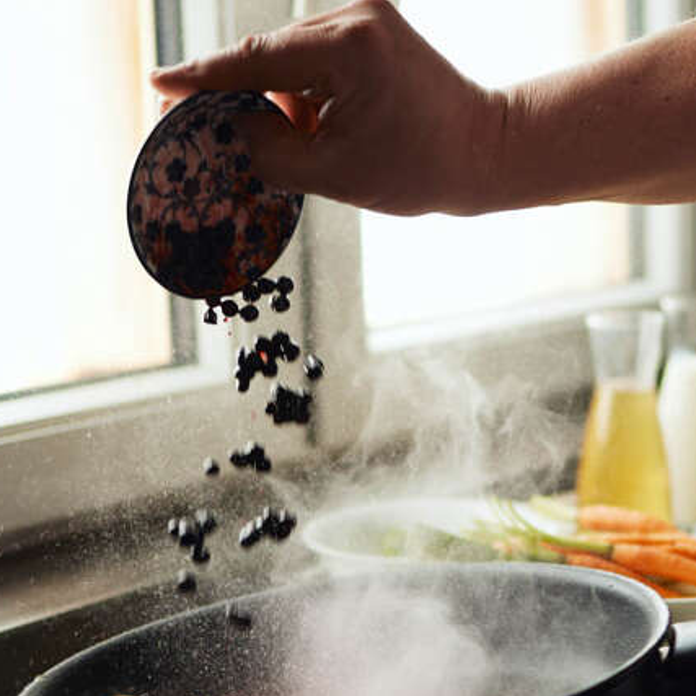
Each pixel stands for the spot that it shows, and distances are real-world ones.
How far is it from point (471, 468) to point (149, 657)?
65 centimetres

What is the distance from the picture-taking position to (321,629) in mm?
1090

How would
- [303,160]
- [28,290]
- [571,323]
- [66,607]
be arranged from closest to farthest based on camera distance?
[303,160] → [66,607] → [28,290] → [571,323]

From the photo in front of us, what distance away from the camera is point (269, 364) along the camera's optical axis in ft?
3.31

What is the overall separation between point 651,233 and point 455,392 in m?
0.73

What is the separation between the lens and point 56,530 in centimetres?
137

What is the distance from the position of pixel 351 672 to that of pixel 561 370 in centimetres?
101

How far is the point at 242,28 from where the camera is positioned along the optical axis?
62.5 inches

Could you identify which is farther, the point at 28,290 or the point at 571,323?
the point at 571,323

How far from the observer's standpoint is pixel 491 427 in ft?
5.90

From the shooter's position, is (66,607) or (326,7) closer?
(66,607)

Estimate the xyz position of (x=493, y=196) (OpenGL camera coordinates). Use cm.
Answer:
(10, 11, -112)

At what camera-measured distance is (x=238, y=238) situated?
3.35 ft

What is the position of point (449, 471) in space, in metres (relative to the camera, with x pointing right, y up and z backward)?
(0.10, -0.12, -1.60)

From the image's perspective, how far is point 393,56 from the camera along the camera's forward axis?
1.01 m

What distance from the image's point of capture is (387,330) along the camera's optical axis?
75.2 inches

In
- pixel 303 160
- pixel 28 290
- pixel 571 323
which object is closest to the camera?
pixel 303 160

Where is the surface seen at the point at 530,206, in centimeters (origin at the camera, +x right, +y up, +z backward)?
(13, 10, -114)

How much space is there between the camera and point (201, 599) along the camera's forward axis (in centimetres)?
131

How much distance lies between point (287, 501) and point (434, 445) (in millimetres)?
173

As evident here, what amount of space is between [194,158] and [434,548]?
22.2 inches

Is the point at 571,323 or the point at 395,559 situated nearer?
the point at 395,559

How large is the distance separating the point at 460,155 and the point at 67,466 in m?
0.50
